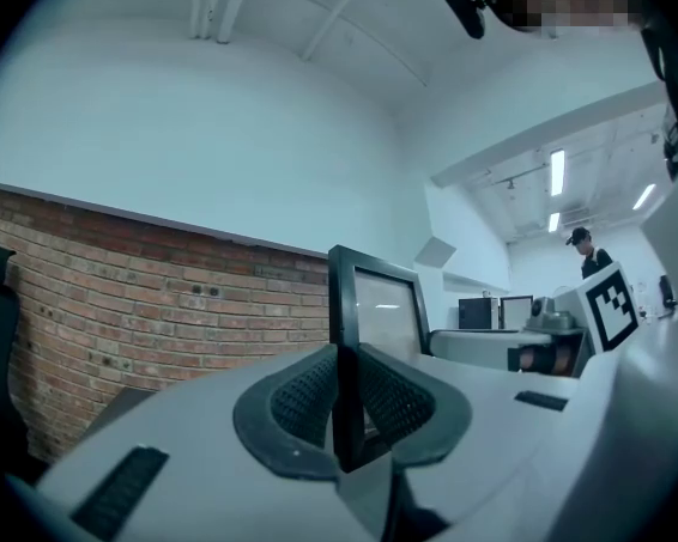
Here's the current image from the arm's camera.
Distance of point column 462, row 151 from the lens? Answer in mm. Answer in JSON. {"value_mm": 943}
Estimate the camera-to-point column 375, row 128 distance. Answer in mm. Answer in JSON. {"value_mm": 1254}
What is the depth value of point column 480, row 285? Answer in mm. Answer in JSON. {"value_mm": 2183}
